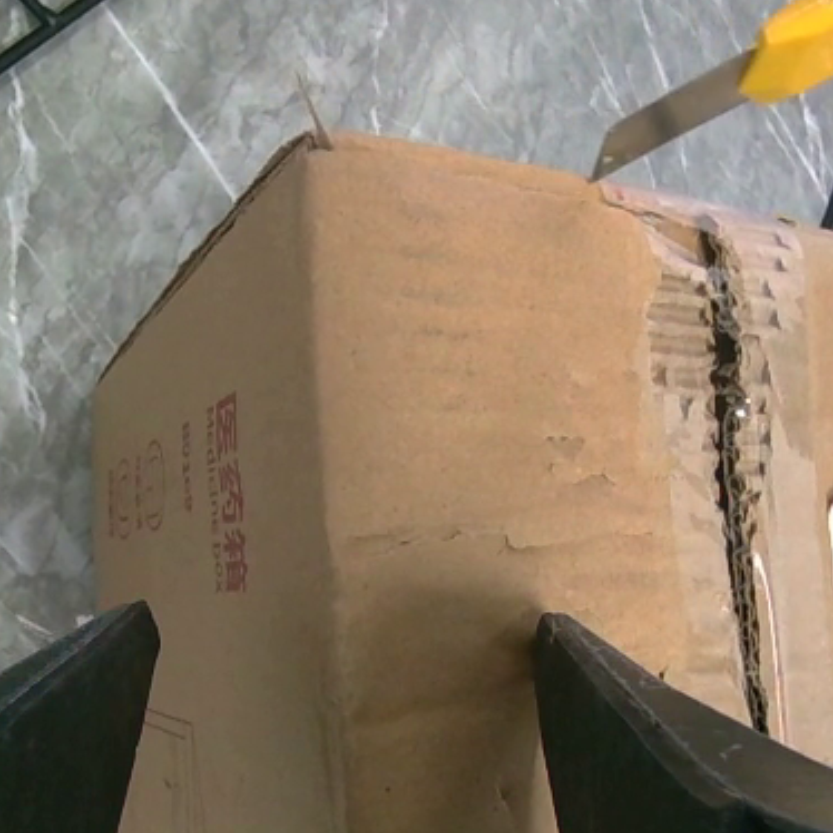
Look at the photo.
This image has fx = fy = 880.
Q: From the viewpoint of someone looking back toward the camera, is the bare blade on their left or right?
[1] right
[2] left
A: 2
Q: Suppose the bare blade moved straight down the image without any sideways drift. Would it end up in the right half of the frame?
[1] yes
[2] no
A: 1
